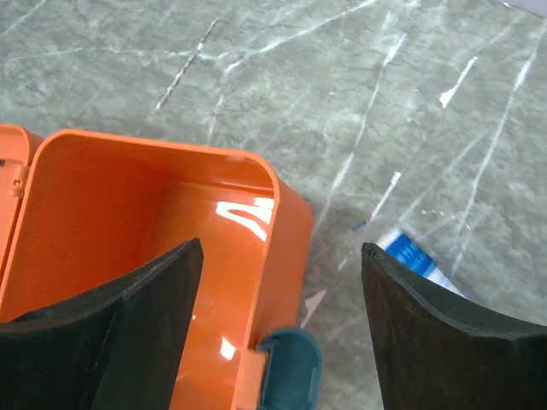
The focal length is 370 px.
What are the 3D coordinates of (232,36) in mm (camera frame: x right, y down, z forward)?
(-39, -158, 348)

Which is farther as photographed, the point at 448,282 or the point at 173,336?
the point at 448,282

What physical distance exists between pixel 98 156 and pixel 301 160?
6.02 inches

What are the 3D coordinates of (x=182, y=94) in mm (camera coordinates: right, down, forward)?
(-86, -104, 354)

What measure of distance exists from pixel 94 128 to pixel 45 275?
181mm

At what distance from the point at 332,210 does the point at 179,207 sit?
13.7 cm

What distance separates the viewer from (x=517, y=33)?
277mm

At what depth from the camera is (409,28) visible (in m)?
0.30

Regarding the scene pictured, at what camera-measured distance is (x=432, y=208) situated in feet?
0.92

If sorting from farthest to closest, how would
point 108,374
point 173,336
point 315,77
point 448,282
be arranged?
point 315,77
point 448,282
point 173,336
point 108,374

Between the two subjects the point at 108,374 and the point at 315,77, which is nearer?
the point at 108,374

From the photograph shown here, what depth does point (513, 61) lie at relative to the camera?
0.28 m

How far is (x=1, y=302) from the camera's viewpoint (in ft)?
0.73

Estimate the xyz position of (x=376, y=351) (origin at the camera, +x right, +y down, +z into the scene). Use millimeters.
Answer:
(33, 48, 119)

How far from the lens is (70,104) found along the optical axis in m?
0.39

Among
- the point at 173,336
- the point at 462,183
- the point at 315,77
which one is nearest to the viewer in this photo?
the point at 173,336

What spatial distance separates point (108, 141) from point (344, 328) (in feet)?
0.70

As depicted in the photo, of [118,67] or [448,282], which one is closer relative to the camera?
[448,282]

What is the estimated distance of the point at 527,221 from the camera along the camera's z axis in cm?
26.0

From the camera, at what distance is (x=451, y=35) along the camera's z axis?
0.29 metres

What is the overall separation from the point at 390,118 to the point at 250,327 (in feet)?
0.68

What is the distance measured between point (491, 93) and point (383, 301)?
0.25m

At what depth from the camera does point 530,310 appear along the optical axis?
0.827ft
